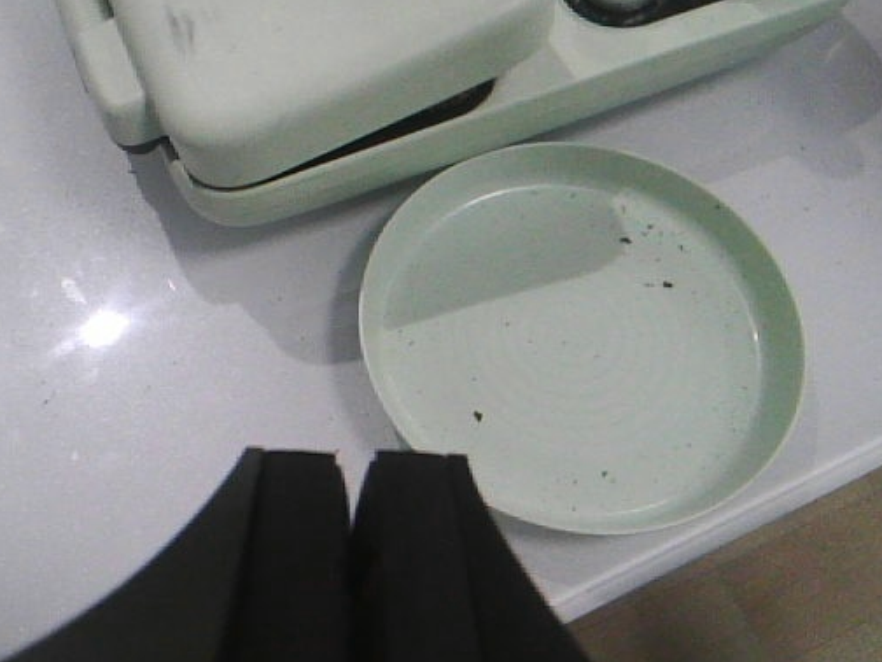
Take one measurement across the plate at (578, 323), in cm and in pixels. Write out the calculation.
Physical size: about 18.6 cm
Edge pixels: (404, 204), (761, 468)
Apparent size = sqrt((761 - 404)^2 + (468 - 204)^2) = 444 px
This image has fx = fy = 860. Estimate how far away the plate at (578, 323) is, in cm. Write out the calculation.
Distance = focal length * physical size / apparent size = 860 * 18.6 / 444 = 36.0 cm
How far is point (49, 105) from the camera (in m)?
0.451
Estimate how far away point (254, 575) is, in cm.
8.9
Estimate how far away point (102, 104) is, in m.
0.344
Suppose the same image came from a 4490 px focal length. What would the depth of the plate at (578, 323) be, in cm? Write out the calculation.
Distance = focal length * physical size / apparent size = 4490 * 18.6 / 444 = 188.1 cm
